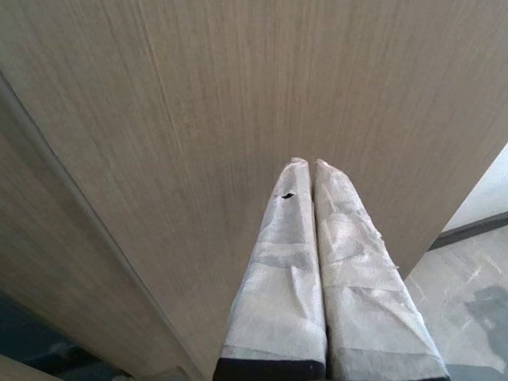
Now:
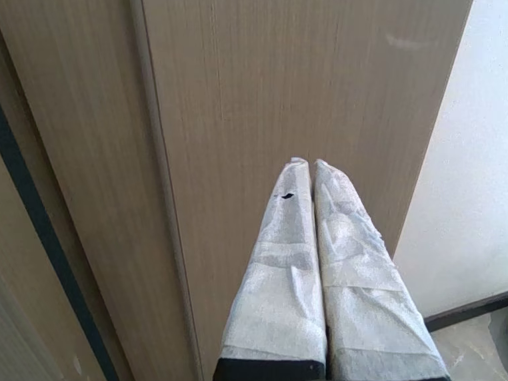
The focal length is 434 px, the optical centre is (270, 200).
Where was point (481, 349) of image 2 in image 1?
[499, 263]
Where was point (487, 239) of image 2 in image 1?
out of view
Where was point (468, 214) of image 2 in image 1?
out of view
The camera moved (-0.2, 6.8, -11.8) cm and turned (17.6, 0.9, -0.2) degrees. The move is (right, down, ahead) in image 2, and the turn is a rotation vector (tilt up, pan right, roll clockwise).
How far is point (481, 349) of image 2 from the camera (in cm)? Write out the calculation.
In image 1: (499, 263)
Lens distortion: small
With the camera's turn undone = (499, 263) rotated by (-17.6, -0.9, 0.2) degrees = (512, 410)
Shift in y = 410 - 349 = 61 px
Pixels from centre = 410 - 200 = 210 px
Depth = (focal length * move down - pixels from centre * move ahead) / shift = (434 * 6.8 - 210 * (-11.8)) / 61 = (2951.2 - (-2478)) / 61 = 5429.2 / 61 = 89.0 cm
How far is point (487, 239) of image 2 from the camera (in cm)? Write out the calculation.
In image 1: out of view, so can't triangulate
Depth by eye: about 77.6 cm
